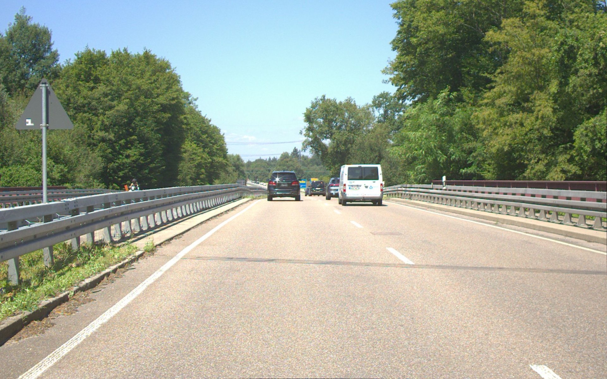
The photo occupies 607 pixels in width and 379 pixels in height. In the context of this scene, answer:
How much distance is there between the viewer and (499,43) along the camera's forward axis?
6258 cm

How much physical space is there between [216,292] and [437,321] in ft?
10.6

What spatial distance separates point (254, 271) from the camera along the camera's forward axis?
14750 mm

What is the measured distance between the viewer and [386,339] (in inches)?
359

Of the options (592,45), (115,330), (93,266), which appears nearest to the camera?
(115,330)

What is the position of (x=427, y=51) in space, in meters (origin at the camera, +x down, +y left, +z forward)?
(-8.20, -7.74, 66.39)

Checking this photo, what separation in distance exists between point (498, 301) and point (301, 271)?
12.5 feet

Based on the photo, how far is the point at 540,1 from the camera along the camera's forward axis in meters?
52.1

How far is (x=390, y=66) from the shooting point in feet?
244

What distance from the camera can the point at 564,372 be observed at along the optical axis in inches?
302

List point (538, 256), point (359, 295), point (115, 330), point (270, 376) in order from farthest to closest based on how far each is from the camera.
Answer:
point (538, 256), point (359, 295), point (115, 330), point (270, 376)

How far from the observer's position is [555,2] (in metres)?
59.3

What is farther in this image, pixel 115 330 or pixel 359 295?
pixel 359 295

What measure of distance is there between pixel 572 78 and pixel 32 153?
4172cm

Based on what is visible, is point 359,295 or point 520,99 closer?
point 359,295

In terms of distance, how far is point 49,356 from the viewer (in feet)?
27.7

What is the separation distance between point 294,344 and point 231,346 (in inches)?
20.9

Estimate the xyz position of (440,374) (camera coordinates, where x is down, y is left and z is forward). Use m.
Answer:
(1.32, -0.97, 7.61)

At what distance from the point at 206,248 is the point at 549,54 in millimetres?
38168

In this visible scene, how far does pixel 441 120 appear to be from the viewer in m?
57.5

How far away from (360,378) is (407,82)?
6642 cm

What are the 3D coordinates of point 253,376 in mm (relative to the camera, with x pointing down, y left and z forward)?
(1325, 338, 7569)
